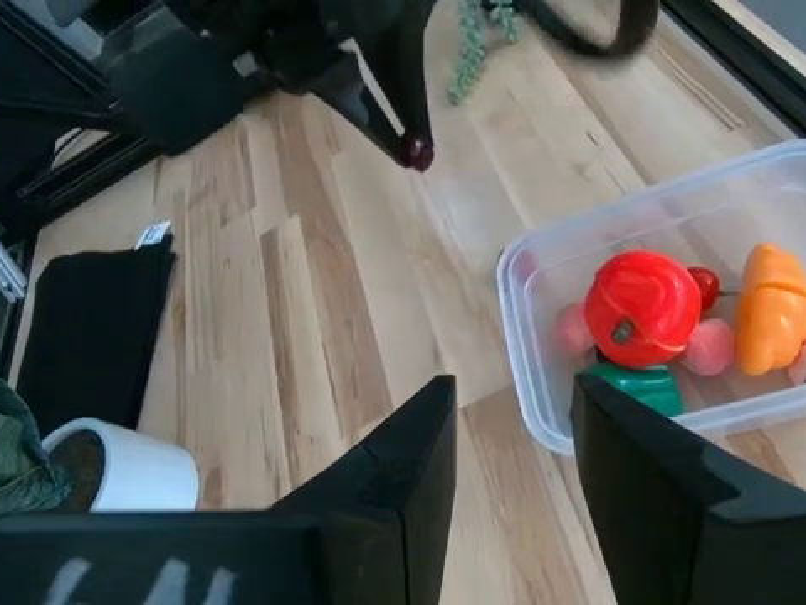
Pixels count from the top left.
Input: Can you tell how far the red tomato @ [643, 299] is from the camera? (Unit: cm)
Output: 26.7 centimeters or so.
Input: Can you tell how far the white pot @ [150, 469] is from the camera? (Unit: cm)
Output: 37.2 centimeters or so.
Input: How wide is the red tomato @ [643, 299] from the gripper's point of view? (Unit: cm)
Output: About 5.2 centimeters, judging by the image.
